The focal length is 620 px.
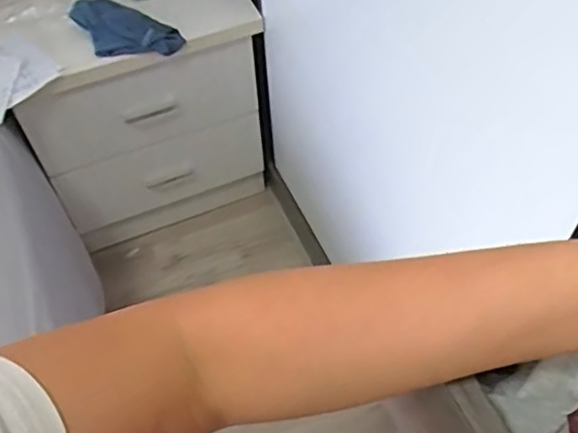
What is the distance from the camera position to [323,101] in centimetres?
157.3

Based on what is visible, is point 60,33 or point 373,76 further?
point 373,76

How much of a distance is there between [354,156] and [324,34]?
13.67 inches

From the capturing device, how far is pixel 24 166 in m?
1.111

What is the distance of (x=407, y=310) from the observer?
0.273 m

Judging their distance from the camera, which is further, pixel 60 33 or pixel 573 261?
pixel 60 33

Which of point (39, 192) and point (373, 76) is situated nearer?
point (39, 192)

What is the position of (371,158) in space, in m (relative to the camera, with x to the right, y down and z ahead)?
(0.225, -0.148, 1.693)

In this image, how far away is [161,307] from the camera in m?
0.299

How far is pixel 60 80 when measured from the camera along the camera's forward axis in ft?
3.513

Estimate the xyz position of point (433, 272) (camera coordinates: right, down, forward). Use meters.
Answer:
(0.067, 0.027, 0.283)

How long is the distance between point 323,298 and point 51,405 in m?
0.122

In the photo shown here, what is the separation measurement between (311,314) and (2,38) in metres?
1.006

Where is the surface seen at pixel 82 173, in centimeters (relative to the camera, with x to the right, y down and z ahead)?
(-40.0, -7.7, 123.1)

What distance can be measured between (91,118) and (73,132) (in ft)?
0.136

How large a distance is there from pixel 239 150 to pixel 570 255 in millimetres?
1159

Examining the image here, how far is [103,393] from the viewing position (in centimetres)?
25.7

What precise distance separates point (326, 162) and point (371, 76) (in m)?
0.244

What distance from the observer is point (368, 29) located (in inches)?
58.34

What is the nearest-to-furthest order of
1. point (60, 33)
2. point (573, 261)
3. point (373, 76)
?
point (573, 261)
point (60, 33)
point (373, 76)

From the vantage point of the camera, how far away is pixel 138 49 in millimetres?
1108

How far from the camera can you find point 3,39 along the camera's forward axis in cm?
109.0

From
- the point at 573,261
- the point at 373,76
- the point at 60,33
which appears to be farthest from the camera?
the point at 373,76
